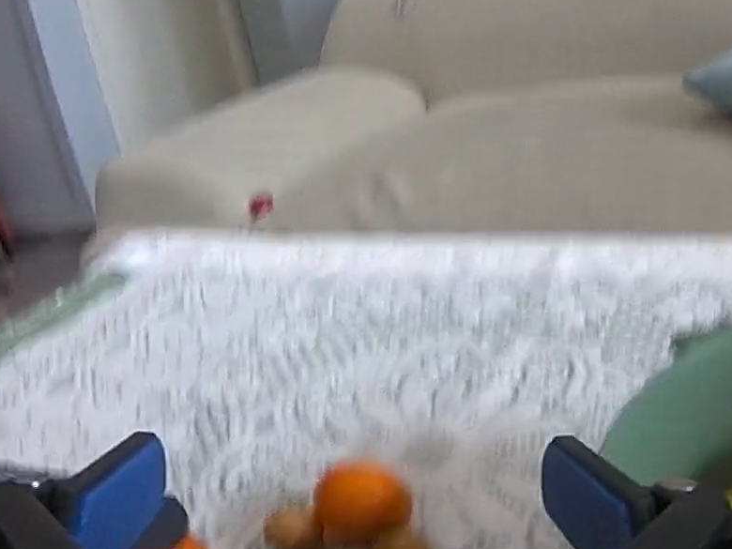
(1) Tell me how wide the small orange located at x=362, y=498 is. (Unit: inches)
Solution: approx. 1.7 inches
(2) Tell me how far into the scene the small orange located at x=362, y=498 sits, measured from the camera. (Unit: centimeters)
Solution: approx. 29.6 centimeters
